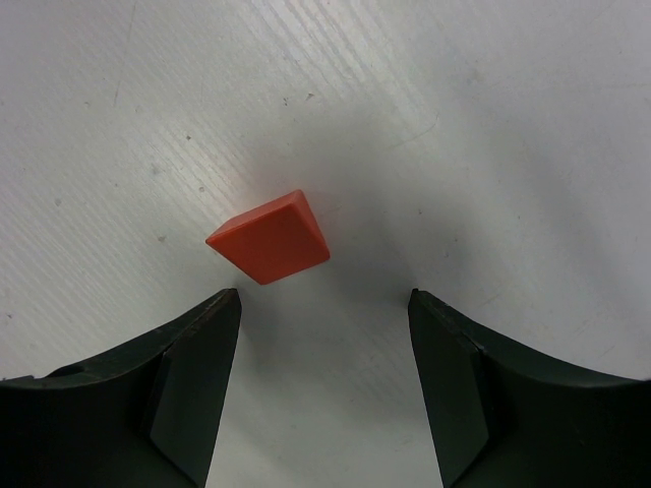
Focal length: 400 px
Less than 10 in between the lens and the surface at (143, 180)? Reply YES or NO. YES
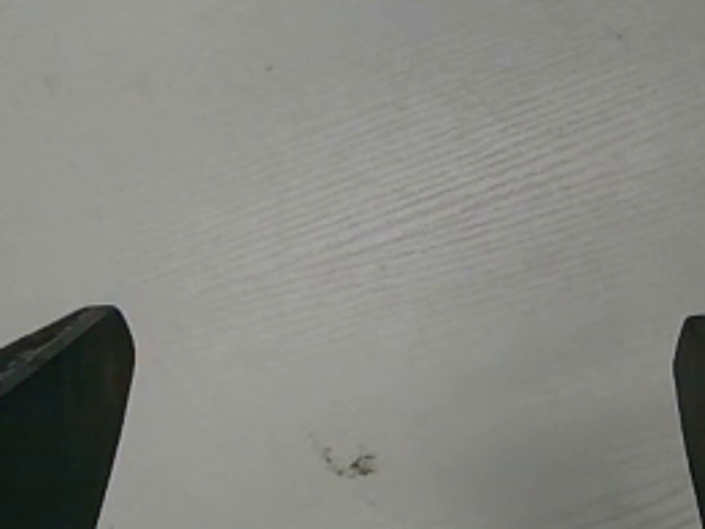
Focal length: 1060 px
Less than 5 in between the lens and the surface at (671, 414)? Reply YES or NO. NO
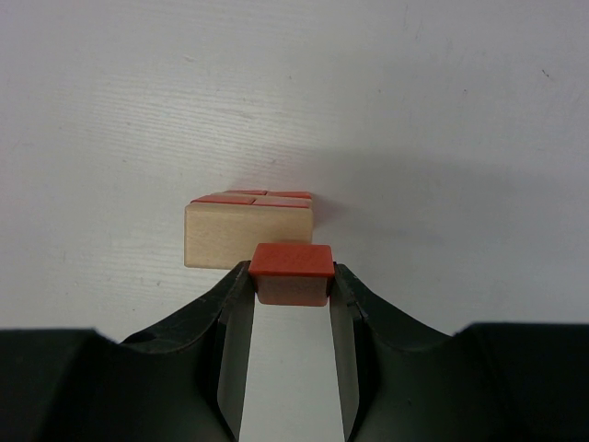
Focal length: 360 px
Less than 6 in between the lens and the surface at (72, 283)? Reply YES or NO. NO
